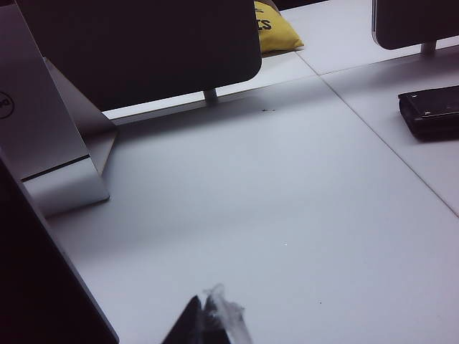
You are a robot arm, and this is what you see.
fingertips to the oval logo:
318 millimetres
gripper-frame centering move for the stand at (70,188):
182 millimetres to the left, 130 millimetres down
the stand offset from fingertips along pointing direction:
242 millimetres
